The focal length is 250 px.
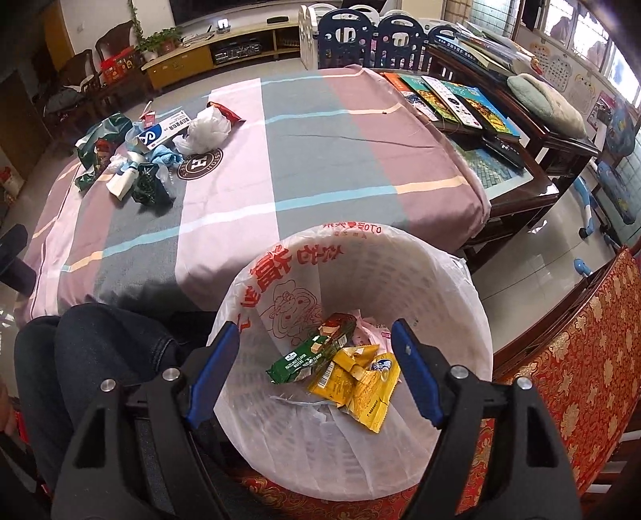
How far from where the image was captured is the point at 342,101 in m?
0.419

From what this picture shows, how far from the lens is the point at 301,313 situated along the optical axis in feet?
1.059

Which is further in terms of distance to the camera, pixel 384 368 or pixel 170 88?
pixel 170 88

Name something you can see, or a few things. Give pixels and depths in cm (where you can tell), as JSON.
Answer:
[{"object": "red patterned chair", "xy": [581, 360]}, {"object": "white lined trash basket", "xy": [453, 288], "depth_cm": 22.6}, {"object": "green wafer wrapper", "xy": [311, 356], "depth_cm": 29.8}, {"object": "cushion", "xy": [549, 105]}]

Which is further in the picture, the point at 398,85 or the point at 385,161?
the point at 398,85

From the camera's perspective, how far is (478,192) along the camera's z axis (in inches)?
11.68

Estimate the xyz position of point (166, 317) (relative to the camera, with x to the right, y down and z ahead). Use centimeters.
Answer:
(-21.4, 8.2, 29.4)

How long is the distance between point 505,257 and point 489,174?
64.0 centimetres

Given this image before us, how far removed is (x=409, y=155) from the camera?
33.6 centimetres

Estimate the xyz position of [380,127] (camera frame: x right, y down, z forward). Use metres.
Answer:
(0.108, -0.227, 0.371)

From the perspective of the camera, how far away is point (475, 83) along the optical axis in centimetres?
45.5

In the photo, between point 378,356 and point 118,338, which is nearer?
point 118,338

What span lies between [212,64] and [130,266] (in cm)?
232.2

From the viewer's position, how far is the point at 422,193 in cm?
30.2

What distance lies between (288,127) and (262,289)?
0.941 feet

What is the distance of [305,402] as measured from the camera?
32.3 cm

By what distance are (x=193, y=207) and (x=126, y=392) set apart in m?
0.287

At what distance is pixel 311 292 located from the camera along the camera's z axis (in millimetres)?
305
